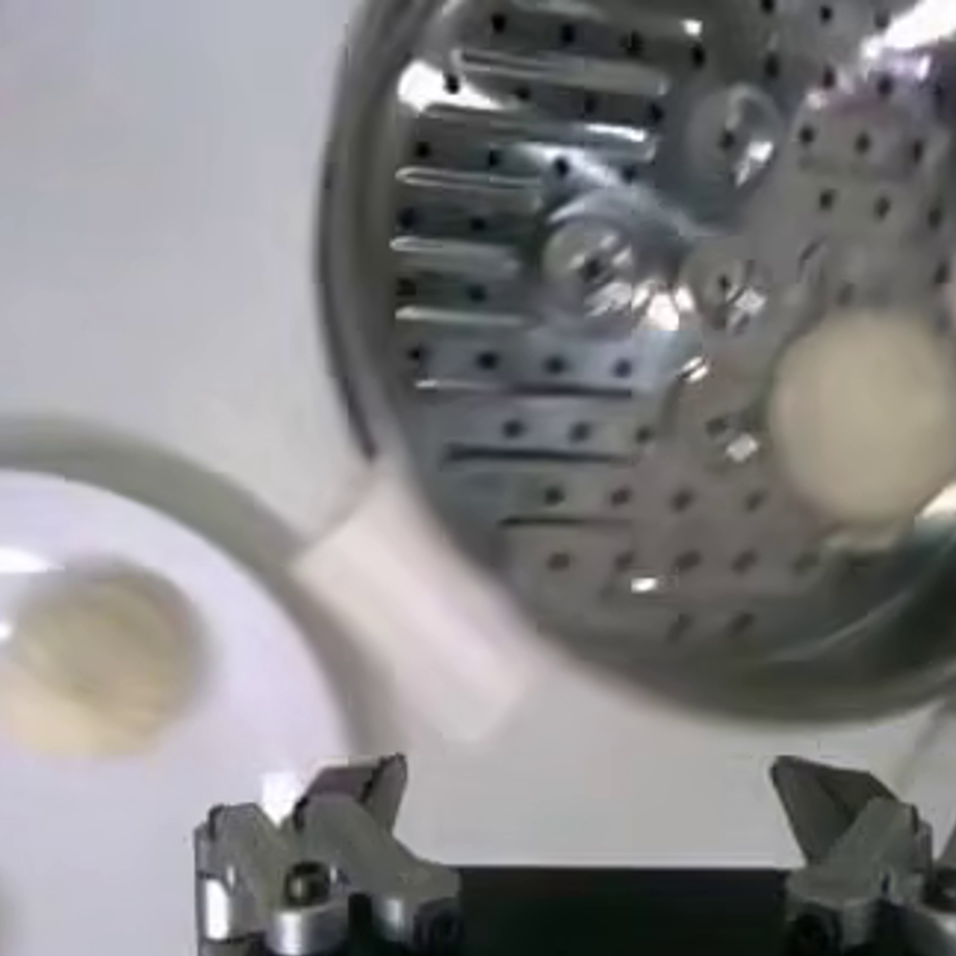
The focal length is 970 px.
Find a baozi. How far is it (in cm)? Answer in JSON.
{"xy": [868, 408], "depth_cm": 34.4}
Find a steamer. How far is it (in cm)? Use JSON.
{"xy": [567, 355], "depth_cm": 34.8}
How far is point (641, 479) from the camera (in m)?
0.36
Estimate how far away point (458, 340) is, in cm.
33.8
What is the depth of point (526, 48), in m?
0.34
